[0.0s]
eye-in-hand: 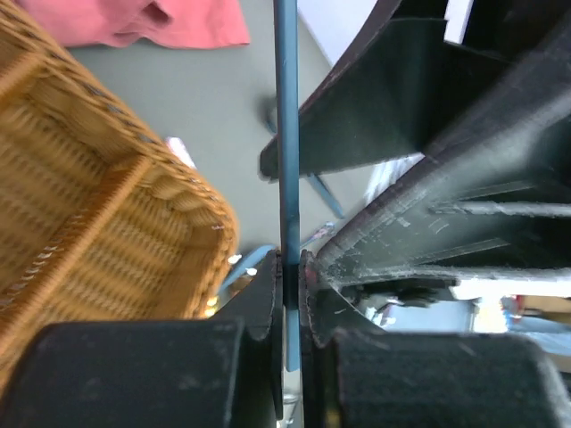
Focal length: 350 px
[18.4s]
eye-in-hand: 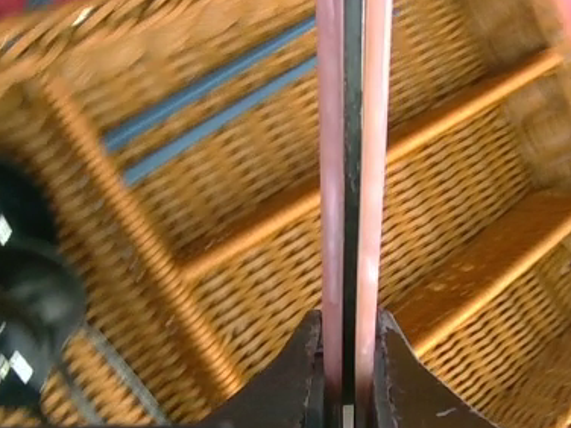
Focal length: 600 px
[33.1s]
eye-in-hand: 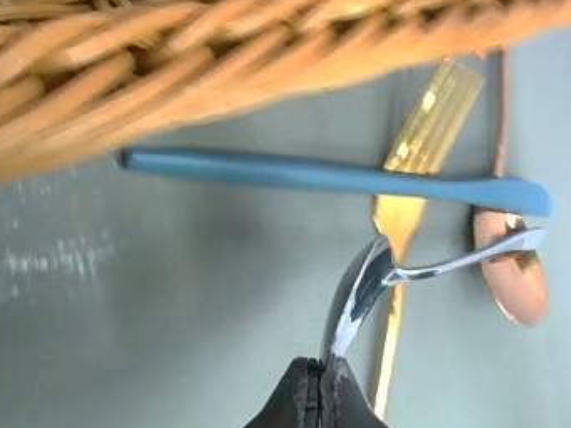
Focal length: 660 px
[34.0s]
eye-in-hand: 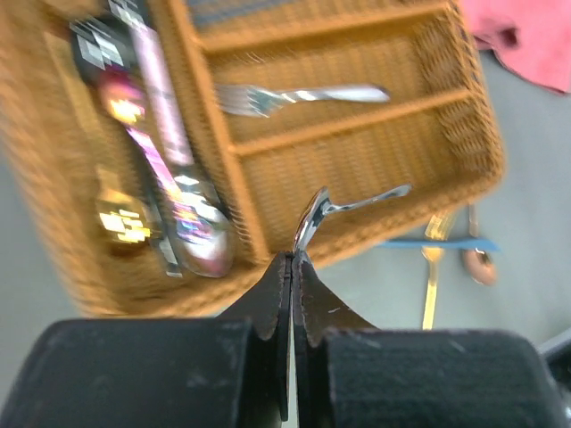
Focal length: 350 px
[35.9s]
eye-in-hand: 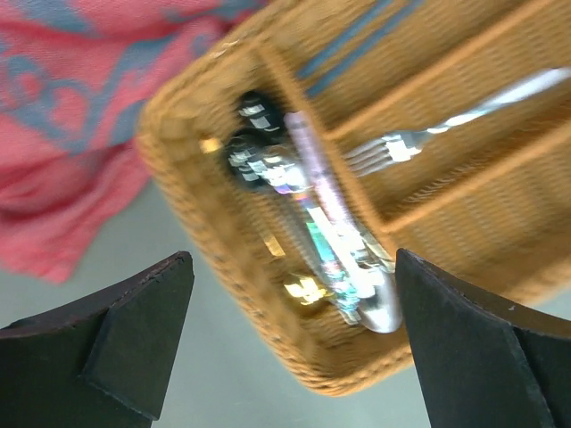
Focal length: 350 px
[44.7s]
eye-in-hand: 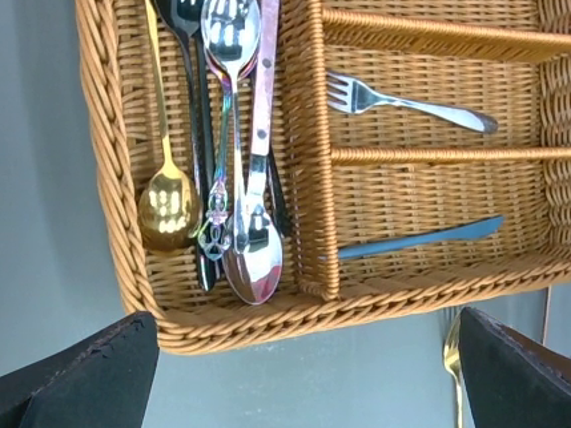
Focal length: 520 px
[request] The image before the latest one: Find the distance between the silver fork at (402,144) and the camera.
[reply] 30.2 cm, roughly.
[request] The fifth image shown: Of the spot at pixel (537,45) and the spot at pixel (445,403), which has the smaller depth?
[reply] The closer one is the spot at pixel (445,403).
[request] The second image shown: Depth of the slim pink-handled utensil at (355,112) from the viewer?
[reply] 7.9 cm or so.
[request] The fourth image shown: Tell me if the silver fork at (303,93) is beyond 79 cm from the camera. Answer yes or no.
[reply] No
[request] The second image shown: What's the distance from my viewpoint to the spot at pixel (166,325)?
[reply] Estimated at 26.2 cm.
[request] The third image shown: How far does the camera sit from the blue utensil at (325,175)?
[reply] Its depth is about 18.8 cm.
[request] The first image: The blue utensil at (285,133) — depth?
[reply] Approximately 9.9 cm.
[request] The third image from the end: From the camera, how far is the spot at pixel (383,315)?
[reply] Its depth is about 36.5 cm.
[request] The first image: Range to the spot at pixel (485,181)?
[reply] Looks like 9.1 cm.
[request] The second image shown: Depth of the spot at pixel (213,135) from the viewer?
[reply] Looks like 29.6 cm.
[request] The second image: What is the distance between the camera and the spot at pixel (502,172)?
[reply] It's 37.6 cm away.
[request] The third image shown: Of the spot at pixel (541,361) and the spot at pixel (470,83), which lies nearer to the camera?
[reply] It's the spot at pixel (470,83).
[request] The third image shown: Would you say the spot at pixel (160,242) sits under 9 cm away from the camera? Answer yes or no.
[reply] No
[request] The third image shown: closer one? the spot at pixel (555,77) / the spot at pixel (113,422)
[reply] The spot at pixel (113,422), by the look of it.
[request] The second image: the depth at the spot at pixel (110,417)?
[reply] The spot at pixel (110,417) sits about 26.0 cm away.
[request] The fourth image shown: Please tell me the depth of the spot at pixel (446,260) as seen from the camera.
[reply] It's roughly 39.7 cm from the lens.
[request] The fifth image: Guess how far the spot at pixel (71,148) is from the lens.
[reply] Maybe 27.6 cm.
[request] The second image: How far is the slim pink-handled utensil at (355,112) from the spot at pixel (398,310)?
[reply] 24.8 cm
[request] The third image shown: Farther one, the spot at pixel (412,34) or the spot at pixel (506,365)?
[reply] The spot at pixel (506,365) is further.
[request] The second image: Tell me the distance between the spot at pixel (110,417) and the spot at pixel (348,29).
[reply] About 23.2 cm.
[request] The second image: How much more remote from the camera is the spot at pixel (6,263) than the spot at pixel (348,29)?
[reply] I'd say 15.3 cm.
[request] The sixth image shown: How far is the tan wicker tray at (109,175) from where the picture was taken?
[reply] Estimated at 26.2 cm.
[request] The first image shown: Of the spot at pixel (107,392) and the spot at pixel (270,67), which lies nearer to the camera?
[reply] The spot at pixel (107,392), I think.
